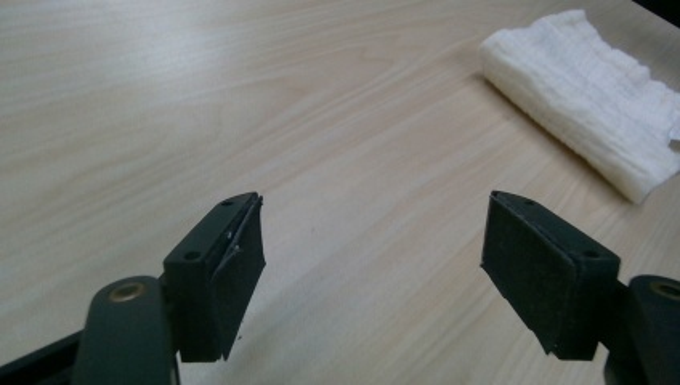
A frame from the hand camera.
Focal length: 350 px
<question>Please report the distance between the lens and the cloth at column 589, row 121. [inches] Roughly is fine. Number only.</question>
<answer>9</answer>
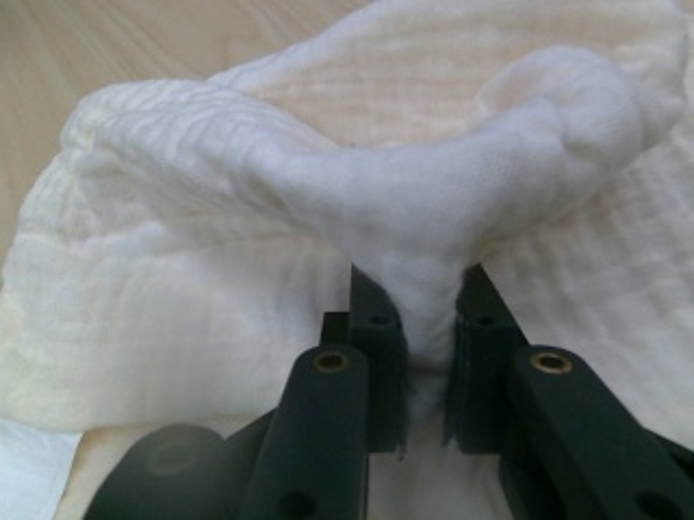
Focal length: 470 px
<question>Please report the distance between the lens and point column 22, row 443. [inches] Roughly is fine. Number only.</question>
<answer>4</answer>
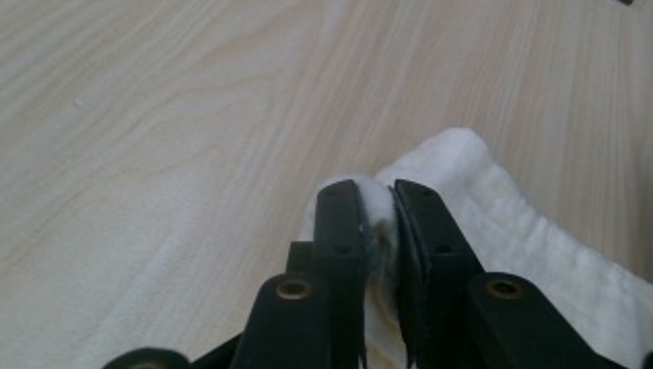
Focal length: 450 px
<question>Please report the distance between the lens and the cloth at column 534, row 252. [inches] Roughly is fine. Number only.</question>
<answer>6</answer>
